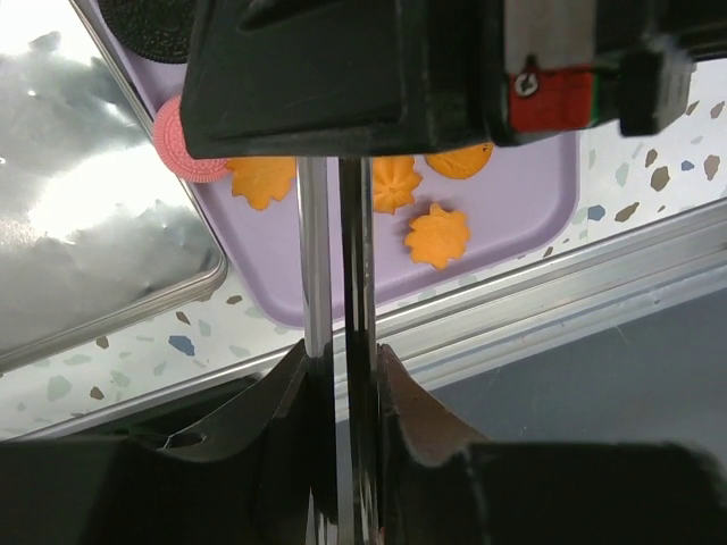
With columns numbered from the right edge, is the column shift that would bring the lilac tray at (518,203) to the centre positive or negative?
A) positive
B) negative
A

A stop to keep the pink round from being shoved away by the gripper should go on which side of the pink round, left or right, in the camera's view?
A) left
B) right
A

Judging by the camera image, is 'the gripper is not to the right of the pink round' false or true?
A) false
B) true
A

